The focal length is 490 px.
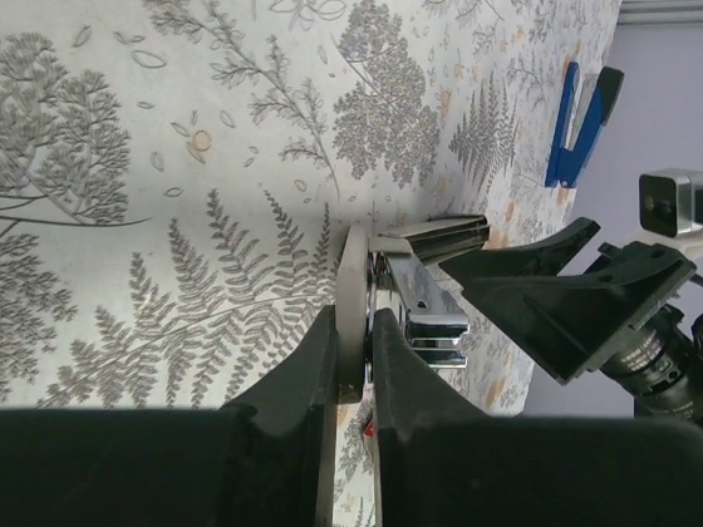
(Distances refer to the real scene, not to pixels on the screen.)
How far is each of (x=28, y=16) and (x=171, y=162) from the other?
56mm

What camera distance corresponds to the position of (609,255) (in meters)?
0.34

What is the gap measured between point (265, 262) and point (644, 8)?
882 mm

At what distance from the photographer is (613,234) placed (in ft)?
2.64

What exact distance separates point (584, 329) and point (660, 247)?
0.07 meters

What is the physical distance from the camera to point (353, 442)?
32.5cm

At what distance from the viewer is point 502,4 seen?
1.213 ft

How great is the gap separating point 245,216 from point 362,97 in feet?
0.31

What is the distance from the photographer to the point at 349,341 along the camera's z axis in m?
0.12

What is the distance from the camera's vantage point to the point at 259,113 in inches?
7.69

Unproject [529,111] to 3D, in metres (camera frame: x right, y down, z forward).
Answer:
(0.179, -0.154, 0.484)

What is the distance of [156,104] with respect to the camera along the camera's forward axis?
0.16 m

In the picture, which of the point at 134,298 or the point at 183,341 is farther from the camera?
the point at 183,341

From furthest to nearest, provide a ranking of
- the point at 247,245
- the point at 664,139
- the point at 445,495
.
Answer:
the point at 664,139
the point at 247,245
the point at 445,495

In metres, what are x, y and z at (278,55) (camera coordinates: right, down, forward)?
(-0.030, -0.084, 0.197)

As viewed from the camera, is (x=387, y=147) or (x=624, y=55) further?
(x=624, y=55)

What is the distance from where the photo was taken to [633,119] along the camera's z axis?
2.615ft

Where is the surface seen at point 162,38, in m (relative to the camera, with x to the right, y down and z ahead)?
(-0.060, -0.072, 0.155)

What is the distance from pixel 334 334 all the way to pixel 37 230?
90 mm

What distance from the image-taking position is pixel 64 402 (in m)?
0.16

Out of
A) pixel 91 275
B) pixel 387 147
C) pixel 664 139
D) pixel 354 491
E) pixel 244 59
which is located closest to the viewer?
pixel 91 275

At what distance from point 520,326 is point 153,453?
0.28m

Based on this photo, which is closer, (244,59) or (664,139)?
(244,59)
